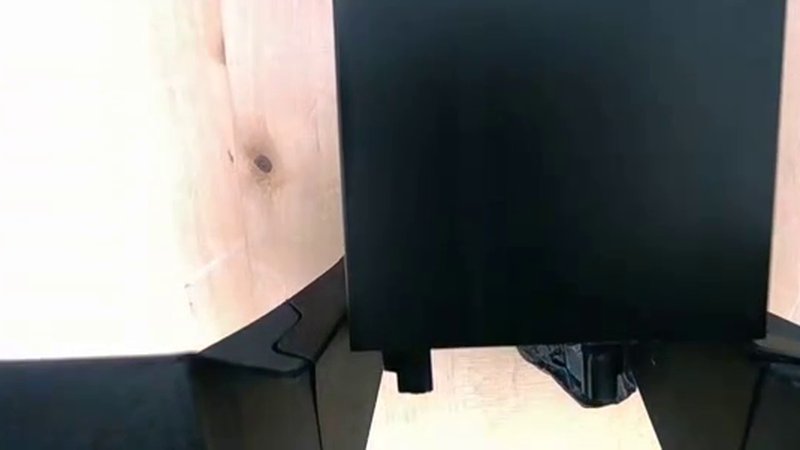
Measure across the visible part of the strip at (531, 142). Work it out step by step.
Physical size: about 5.7 cm
Opposite edges: (341, 142), (776, 142)
Size in the image = 776 - 341 = 435 px
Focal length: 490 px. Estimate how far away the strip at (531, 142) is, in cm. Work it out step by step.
Distance from the camera = focal length * physical size / size in the image = 490 * 5.7 / 435 = 6.4 cm
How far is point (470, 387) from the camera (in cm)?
11.0
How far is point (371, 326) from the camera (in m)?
0.066
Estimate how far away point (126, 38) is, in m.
0.098
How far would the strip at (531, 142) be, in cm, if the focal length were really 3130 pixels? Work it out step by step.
Distance from the camera = focal length * physical size / size in the image = 3130 * 5.7 / 435 = 41.0 cm
